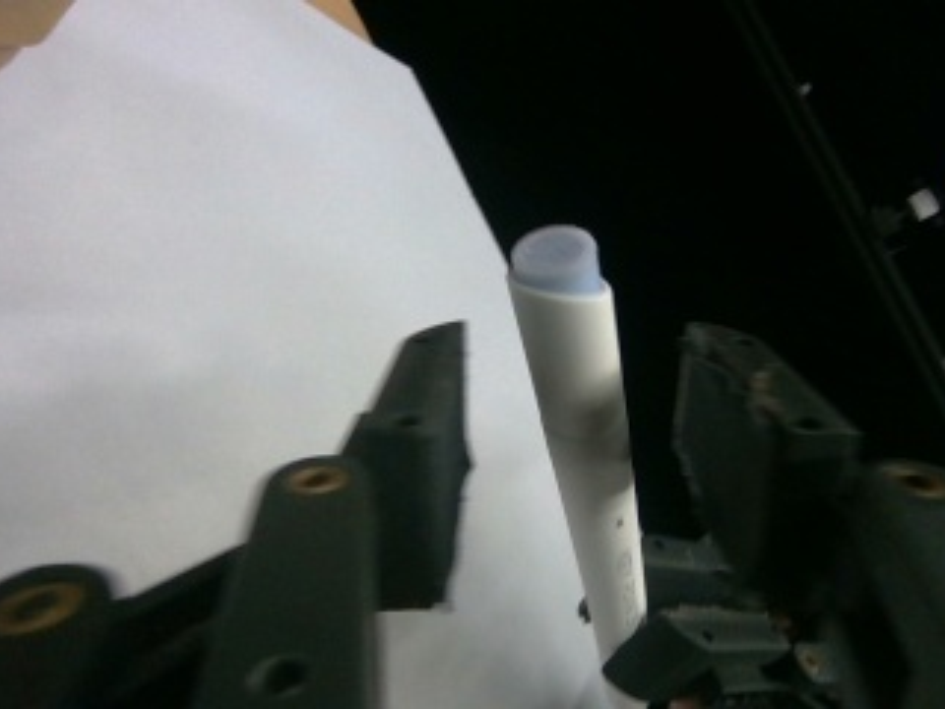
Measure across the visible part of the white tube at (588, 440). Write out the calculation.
Actual size ≈ 1.1 cm
Opposite edges: (552, 449), (626, 431)
Apparent size = √((626 - 552)² + (449 - 431)²) = 76 px
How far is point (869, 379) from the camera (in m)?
1.016
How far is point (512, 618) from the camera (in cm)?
30.5
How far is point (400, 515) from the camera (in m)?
0.075
